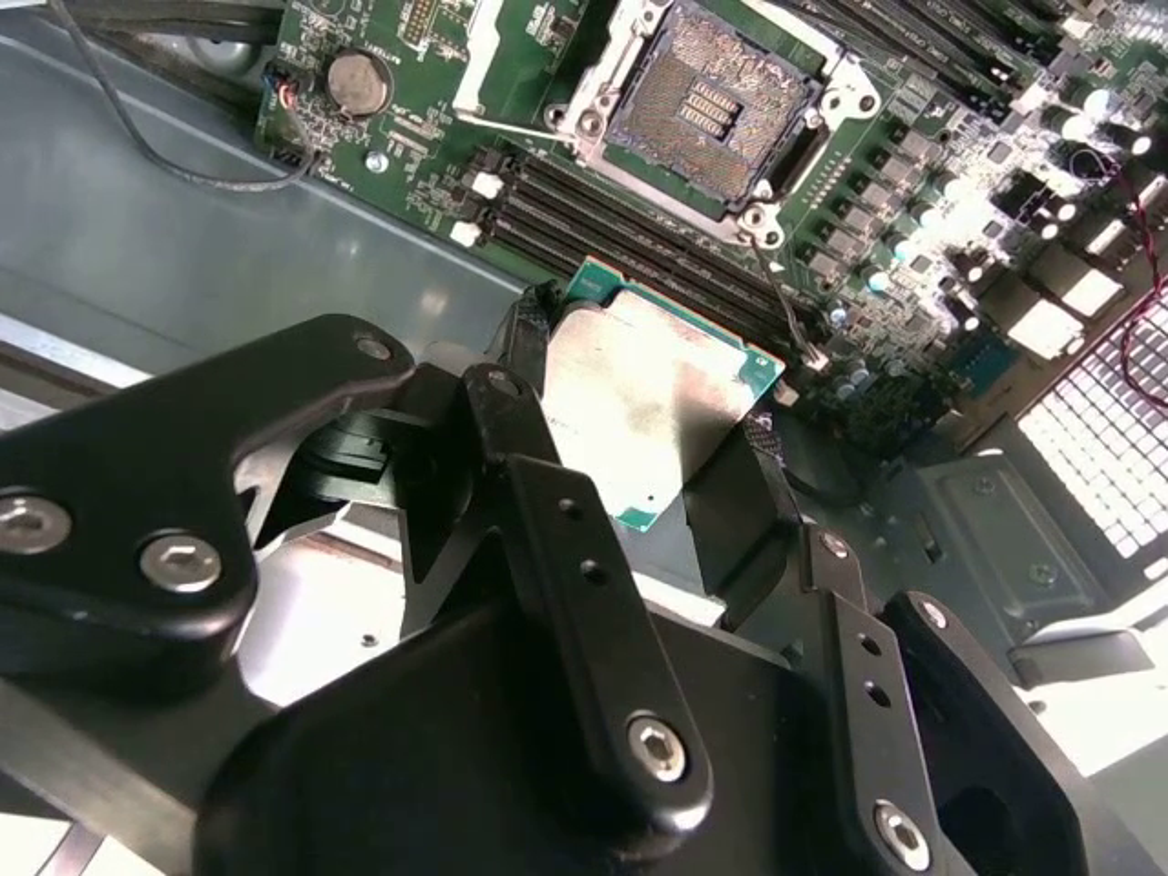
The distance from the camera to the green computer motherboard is 10.6 in.
